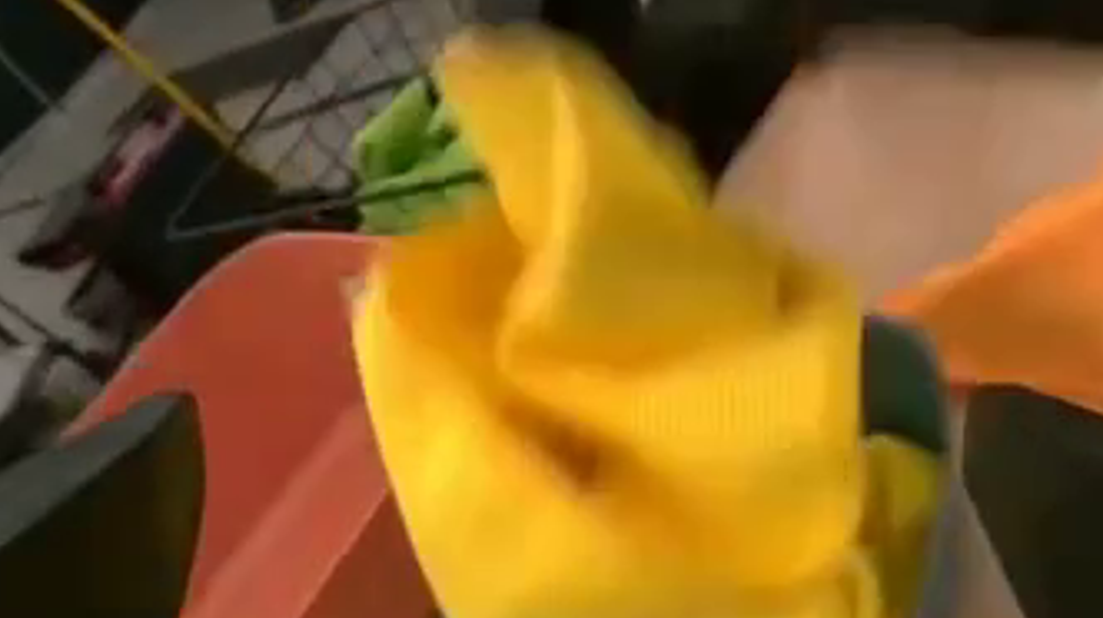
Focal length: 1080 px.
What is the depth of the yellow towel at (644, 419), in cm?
26.6
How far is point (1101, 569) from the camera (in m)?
0.086
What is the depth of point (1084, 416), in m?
0.092
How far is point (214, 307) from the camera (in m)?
0.581
